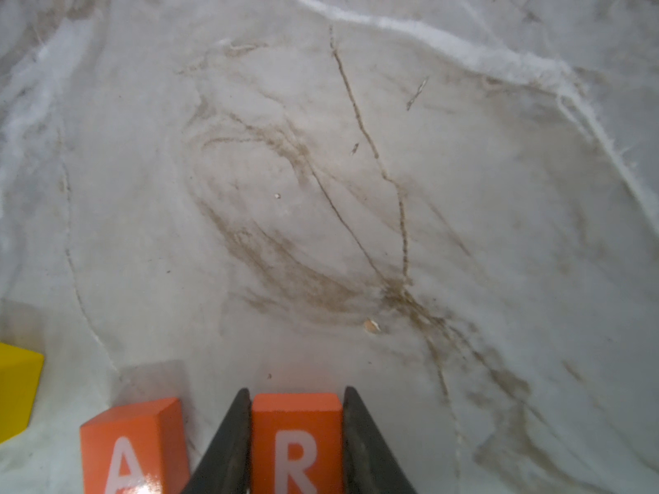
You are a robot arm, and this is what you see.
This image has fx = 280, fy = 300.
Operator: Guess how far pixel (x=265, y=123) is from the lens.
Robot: 11.2 centimeters
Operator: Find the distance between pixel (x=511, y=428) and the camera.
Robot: 10.2 centimeters
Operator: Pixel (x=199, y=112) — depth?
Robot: 11.2 centimeters
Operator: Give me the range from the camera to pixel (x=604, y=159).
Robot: 11.3 centimeters
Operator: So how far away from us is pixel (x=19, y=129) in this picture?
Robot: 10.9 centimeters
